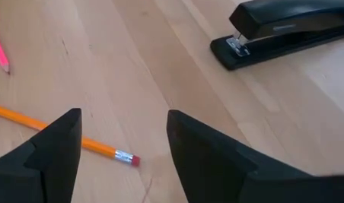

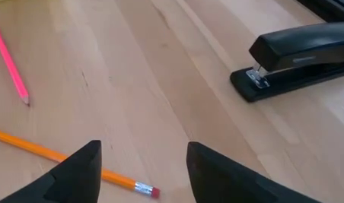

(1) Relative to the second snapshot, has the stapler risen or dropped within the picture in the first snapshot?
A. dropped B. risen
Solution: B
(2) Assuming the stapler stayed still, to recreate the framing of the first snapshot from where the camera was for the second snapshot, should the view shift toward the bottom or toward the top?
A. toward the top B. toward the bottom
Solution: B
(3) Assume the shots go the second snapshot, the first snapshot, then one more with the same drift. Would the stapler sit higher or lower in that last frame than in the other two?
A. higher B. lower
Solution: A
